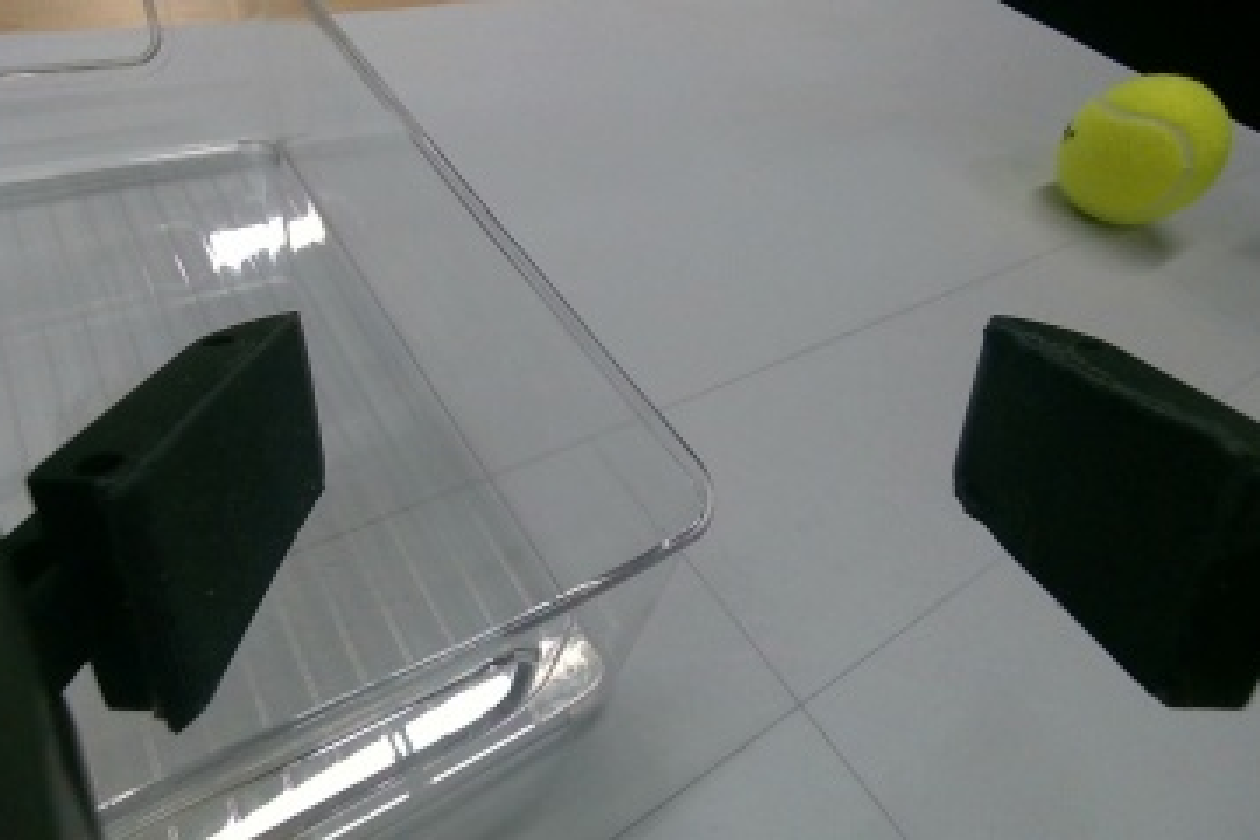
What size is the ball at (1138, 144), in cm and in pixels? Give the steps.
Actual span ~ 6.5 cm
Edges: (1094, 100), (1195, 201)
Span in pixels = sqrt((1195 - 1094)**2 + (201 - 100)**2) = 143 px
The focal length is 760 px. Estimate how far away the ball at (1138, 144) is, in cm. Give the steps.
Distance = focal length * actual span / span in pixels = 760 * 6.5 / 143 = 34.5 cm
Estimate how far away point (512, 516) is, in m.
0.201
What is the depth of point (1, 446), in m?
0.193
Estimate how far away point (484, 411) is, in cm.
22.1
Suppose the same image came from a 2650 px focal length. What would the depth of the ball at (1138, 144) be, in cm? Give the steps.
Distance = focal length * actual span / span in pixels = 2650 * 6.5 / 143 = 120.5 cm
